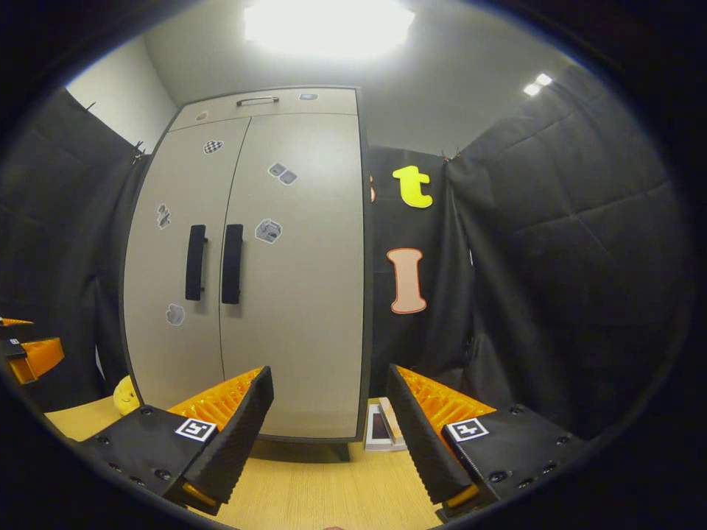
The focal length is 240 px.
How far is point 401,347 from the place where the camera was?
3.418ft

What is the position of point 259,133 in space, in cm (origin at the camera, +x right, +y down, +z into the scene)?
(-20.8, -34.8, 43.8)

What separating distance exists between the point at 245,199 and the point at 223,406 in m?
0.428

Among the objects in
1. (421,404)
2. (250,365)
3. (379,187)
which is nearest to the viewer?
(421,404)

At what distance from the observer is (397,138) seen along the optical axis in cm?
121.4

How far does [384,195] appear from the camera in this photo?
1.122 meters

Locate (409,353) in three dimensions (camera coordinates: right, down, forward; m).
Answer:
(0.278, 0.478, 1.043)

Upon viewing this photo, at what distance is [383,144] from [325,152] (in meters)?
0.943

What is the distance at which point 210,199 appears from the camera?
0.420m

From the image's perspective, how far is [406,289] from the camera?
42.08 inches

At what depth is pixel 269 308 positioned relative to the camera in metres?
0.390

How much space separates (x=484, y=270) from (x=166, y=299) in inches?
41.99

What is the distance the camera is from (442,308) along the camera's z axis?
1.063 m

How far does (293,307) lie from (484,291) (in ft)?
2.731

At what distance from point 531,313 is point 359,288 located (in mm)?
671

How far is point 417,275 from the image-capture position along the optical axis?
42.52 inches

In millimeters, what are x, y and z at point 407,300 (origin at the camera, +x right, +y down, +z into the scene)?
(252, 185, 1063)

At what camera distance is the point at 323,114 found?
0.452 meters

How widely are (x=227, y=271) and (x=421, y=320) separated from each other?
918mm

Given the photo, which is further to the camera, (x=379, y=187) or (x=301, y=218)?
(x=379, y=187)

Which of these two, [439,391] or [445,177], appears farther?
[445,177]

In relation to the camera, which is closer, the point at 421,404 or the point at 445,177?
the point at 421,404

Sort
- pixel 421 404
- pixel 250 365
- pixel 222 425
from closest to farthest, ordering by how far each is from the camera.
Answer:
pixel 222 425, pixel 421 404, pixel 250 365
